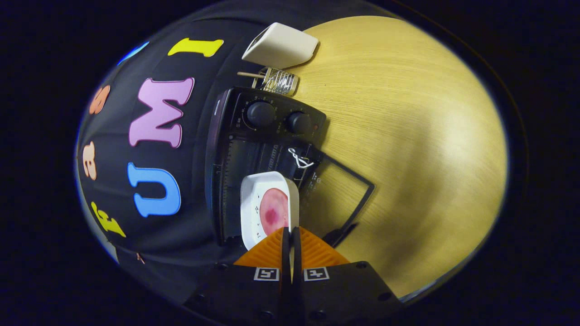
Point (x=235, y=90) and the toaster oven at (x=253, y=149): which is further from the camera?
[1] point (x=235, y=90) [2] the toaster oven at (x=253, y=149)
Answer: [2]
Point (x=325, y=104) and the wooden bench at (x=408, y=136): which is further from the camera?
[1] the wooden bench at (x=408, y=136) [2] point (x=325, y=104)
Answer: [2]
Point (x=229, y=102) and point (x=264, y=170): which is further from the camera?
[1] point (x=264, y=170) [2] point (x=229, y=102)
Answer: [1]
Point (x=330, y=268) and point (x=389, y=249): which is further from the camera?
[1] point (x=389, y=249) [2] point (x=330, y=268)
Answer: [1]
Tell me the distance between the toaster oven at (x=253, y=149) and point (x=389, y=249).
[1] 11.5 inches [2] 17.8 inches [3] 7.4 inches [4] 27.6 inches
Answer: [1]
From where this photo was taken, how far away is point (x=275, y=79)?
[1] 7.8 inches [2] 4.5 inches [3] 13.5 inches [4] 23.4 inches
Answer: [3]
